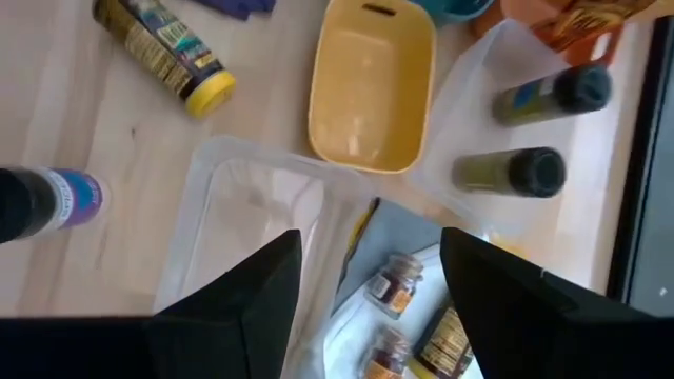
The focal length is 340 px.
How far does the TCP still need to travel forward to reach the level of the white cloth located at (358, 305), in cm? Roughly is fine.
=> 18
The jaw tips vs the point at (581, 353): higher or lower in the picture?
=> higher
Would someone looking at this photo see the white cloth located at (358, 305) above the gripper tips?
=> no
